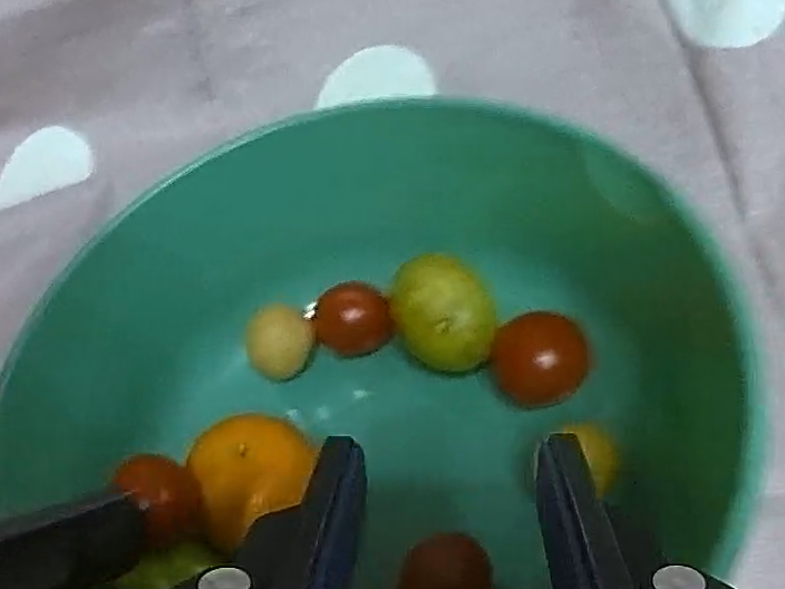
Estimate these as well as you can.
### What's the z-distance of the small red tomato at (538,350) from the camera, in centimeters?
21.4 cm

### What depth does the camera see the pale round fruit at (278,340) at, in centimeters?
24.0 cm

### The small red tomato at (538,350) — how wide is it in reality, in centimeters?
3.2 cm

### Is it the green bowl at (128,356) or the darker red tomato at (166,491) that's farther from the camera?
the green bowl

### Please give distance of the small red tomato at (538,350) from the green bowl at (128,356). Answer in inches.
5.5 in

